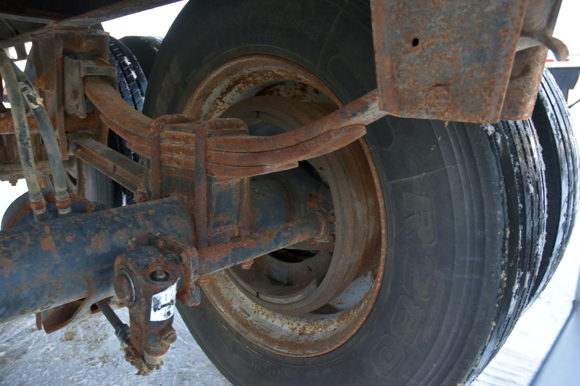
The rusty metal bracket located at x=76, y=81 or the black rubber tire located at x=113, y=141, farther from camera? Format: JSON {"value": "black rubber tire"}
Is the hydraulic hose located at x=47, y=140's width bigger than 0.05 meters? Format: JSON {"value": false}
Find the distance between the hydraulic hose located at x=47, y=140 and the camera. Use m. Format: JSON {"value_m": 1.13}
